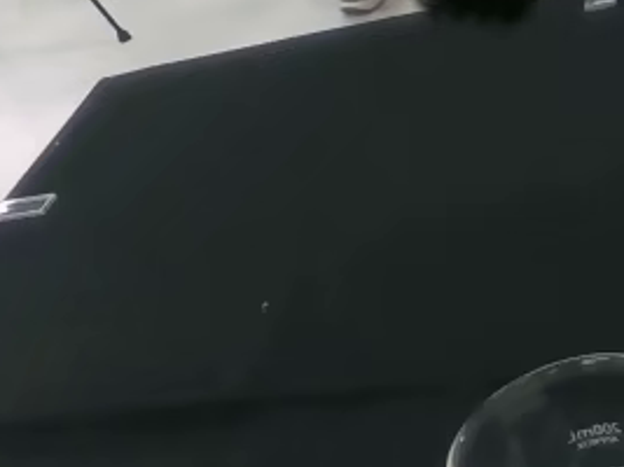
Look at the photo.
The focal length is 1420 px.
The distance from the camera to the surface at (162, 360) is 0.640 m.
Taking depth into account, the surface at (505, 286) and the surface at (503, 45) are 0.219 m apart.
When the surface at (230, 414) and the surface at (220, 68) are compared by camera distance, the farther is the surface at (220, 68).
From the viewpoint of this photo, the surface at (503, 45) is 0.765 m away.
